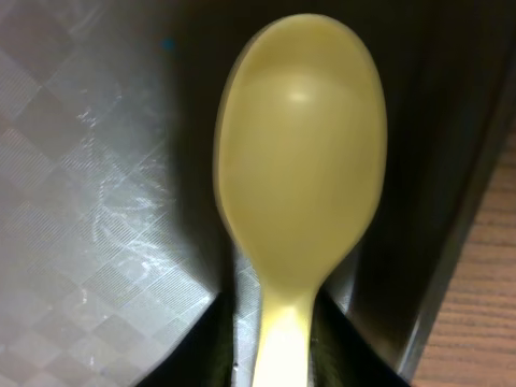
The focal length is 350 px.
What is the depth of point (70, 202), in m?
0.09
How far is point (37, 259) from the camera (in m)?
0.10
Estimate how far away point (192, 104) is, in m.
0.08
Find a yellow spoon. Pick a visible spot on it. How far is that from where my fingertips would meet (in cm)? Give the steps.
Where the fingertips would meet: pixel (263, 320), depth ≈ 9.5 cm
Yellow spoon: pixel (302, 138), depth ≈ 7.1 cm
Ahead = object depth − fingertip depth = 7.1 − 9.5 = -2.4 cm
Right of the fingertips ≈ 0.8 cm
Down from the fingertips ≈ -4.6 cm
Total distance = √(ahead² + right² + down²) = √((-2.4)² + 0.8² + (-4.6)²) = 5.2 cm
